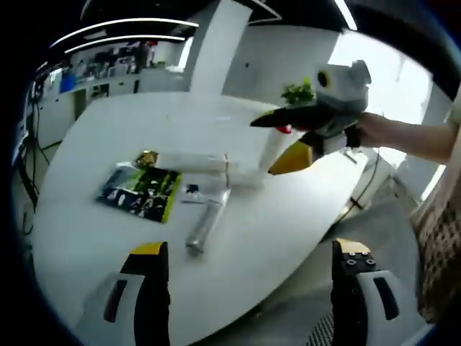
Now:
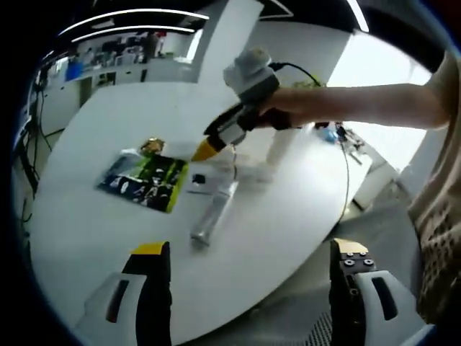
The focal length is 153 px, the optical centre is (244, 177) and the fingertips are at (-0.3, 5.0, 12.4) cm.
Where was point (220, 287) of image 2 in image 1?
[216, 293]
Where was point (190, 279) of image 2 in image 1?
[187, 286]
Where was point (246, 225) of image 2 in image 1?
[241, 231]
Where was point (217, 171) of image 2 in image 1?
[209, 180]
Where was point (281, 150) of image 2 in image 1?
[272, 155]
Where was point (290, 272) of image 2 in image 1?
[289, 273]
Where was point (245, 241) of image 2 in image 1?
[240, 246]
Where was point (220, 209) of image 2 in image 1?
[213, 217]
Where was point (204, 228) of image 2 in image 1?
[198, 237]
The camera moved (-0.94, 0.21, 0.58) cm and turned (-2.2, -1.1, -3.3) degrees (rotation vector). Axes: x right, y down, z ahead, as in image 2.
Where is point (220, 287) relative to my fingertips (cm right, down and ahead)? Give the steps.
Match in image 1: (216, 293)
Lens distortion: too large to triangulate
Depth: about 14.4 cm
Right of the camera: about -2.9 cm
Down from the camera: about 13.0 cm
From the fingertips = (right, down, depth) - fingertips = (-2.9, 13.0, 14.4) - (-0.3, 5.0, 12.4) = (-2.6, 8.0, 2.0) cm
Would closing now pinch that exact spot? no
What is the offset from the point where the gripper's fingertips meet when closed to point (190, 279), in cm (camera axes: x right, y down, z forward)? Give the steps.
Match in image 1: (187, 286)
Lens distortion: too large to triangulate
Depth: about 14.1 cm
Right of the camera: about -6.3 cm
Down from the camera: about 11.9 cm
From the fingertips = (right, down, depth) - fingertips = (-6.3, 11.9, 14.1) - (-0.3, 5.0, 12.4) = (-6.0, 6.9, 1.7) cm
Would closing now pinch that exact spot? no
